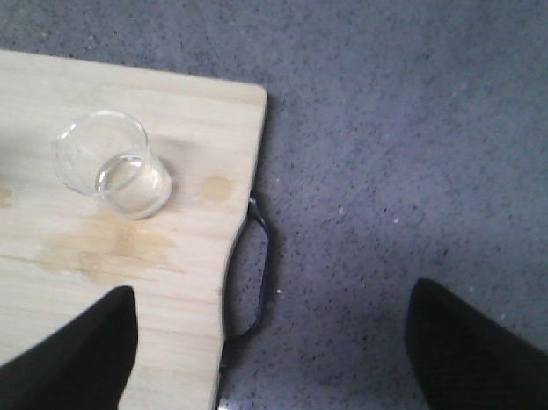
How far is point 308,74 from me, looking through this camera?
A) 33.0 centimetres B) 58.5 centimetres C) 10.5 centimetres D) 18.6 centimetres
A) 33.0 centimetres
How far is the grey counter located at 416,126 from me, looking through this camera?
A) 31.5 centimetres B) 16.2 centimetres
A) 31.5 centimetres
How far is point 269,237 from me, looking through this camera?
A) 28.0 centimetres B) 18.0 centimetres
A) 28.0 centimetres
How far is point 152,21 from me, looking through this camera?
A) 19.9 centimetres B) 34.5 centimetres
B) 34.5 centimetres
